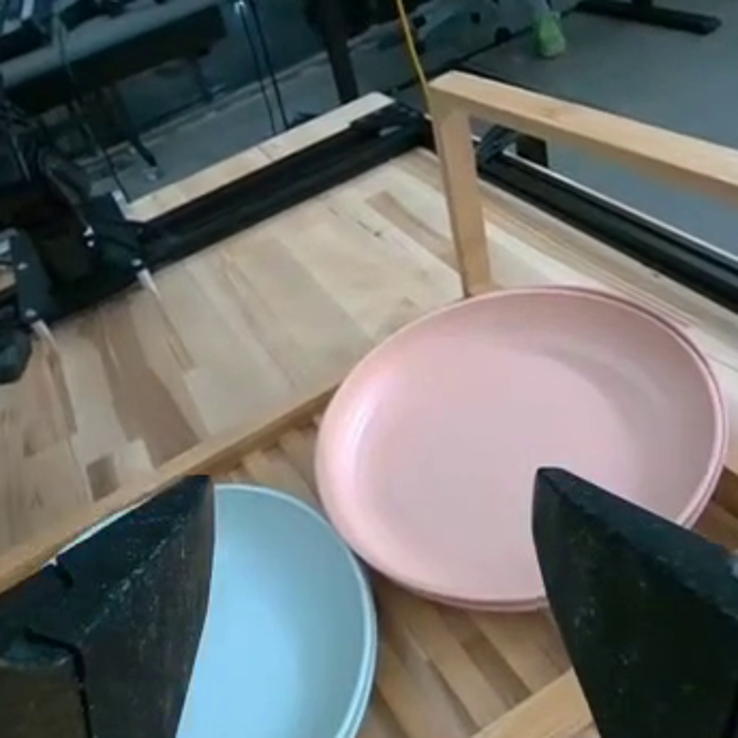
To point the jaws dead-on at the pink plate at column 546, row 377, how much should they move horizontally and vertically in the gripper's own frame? right: 0.116 m; down: 0.073 m
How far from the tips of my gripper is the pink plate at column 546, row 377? roughly 0.289 m
